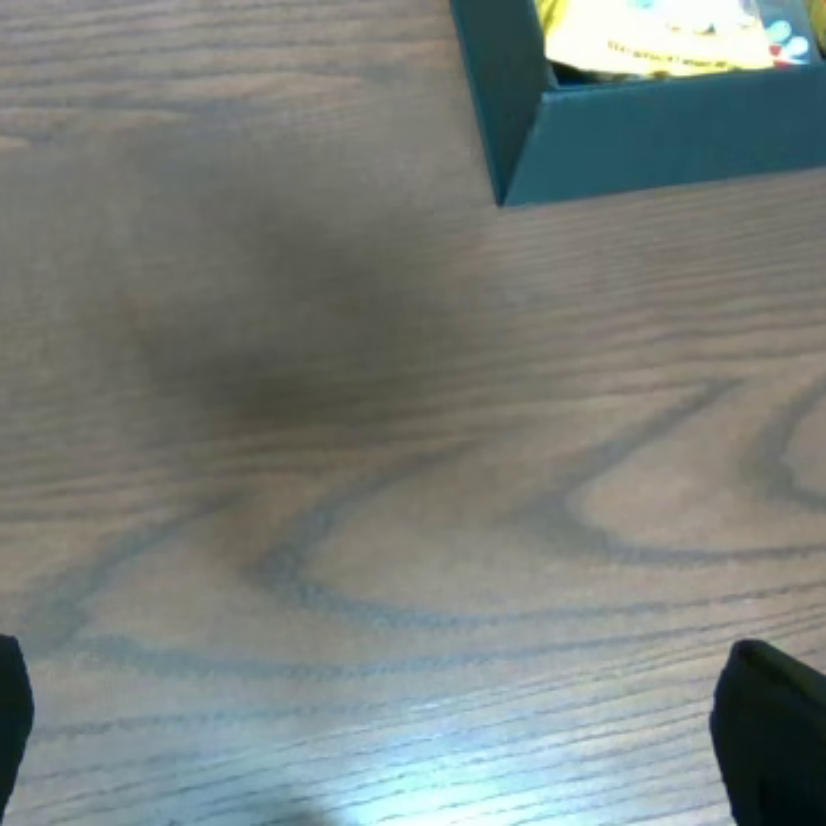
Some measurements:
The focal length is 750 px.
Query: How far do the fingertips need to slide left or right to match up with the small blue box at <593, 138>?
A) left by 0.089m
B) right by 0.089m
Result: B)
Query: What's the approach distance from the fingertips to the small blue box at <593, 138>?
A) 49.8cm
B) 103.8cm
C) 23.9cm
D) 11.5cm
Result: C)
